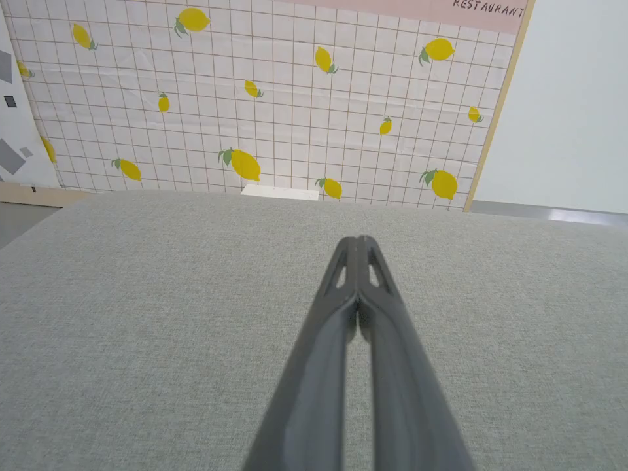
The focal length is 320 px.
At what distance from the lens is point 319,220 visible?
0.399 meters

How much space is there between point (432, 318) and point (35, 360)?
11.46 inches

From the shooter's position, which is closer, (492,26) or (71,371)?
(71,371)

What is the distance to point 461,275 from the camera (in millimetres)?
310

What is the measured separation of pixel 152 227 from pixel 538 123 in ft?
3.806

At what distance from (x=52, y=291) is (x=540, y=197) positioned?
1369mm

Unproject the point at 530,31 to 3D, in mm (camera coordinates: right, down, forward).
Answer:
(626, -593, 833)

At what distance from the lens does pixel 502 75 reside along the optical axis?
29.84 inches

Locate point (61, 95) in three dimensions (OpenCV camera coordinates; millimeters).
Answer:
(-669, -371, 870)

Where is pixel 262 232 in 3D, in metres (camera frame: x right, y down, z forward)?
(-0.058, -0.004, 0.367)

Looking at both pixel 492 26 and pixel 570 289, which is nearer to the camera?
pixel 570 289

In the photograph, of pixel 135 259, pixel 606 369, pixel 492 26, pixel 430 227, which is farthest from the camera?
pixel 492 26

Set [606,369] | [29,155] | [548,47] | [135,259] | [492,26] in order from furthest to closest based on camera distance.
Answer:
[29,155]
[548,47]
[492,26]
[135,259]
[606,369]

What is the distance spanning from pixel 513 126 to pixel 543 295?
3.027ft

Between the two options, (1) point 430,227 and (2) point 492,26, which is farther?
(2) point 492,26

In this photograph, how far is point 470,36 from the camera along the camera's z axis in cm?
71.9

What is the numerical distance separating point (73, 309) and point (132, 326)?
0.190 ft

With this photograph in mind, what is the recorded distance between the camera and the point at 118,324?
10.02 inches

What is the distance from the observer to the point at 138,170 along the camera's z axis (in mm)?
978

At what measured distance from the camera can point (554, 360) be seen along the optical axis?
22.9 centimetres

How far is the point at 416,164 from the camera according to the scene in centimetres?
90.2

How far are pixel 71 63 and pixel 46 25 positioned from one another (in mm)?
93

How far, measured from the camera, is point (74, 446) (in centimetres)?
18.4
